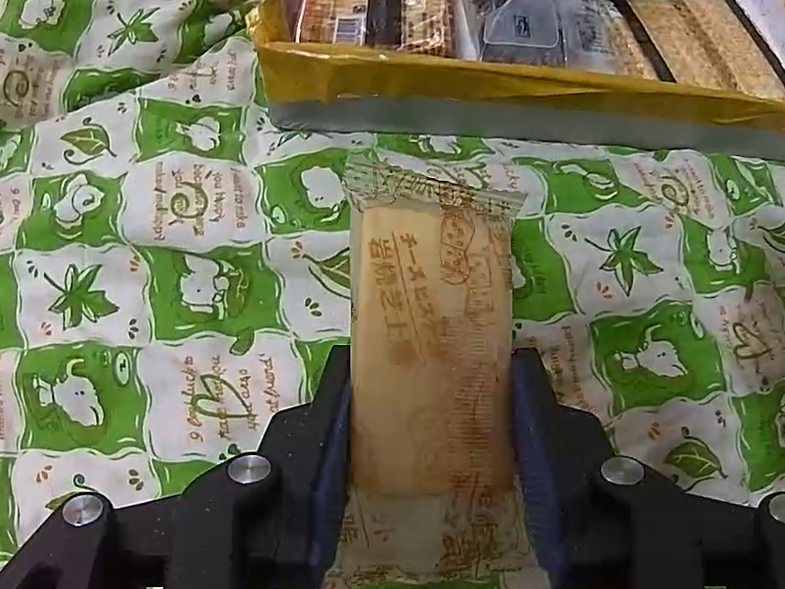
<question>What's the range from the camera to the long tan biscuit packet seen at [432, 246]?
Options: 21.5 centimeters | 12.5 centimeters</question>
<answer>12.5 centimeters</answer>
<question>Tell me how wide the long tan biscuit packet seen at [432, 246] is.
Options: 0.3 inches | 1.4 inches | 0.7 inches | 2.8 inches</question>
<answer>1.4 inches</answer>
